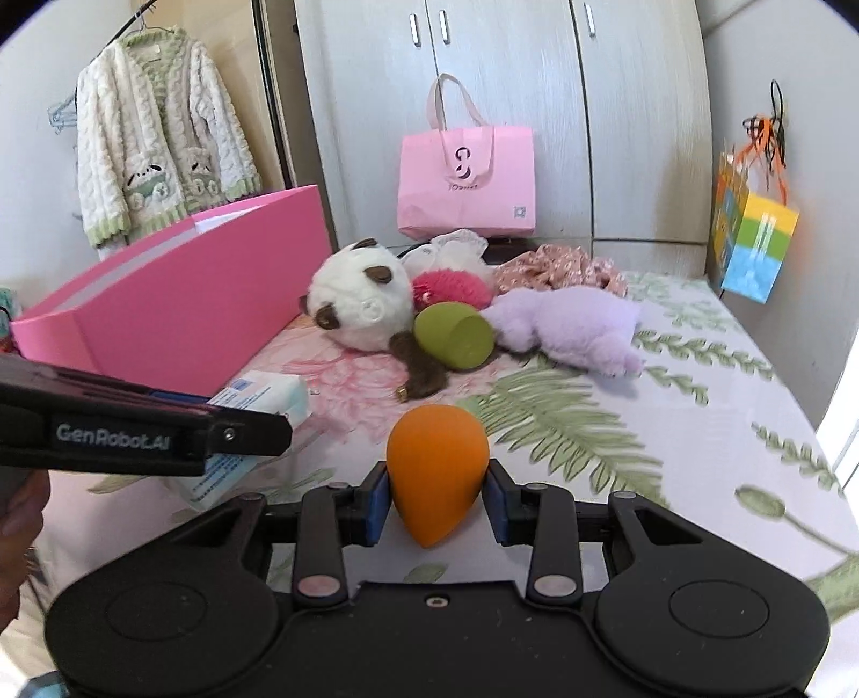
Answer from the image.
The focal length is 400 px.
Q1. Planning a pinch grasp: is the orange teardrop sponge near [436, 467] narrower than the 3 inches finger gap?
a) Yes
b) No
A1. a

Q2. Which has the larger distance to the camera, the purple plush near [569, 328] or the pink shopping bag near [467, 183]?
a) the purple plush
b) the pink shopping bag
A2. b

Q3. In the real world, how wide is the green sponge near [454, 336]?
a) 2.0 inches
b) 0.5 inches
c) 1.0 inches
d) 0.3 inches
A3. a

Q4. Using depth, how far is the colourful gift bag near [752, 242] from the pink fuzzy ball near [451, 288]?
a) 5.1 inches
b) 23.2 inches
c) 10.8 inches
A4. b

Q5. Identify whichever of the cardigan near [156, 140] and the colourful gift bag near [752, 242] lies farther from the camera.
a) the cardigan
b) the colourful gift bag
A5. a

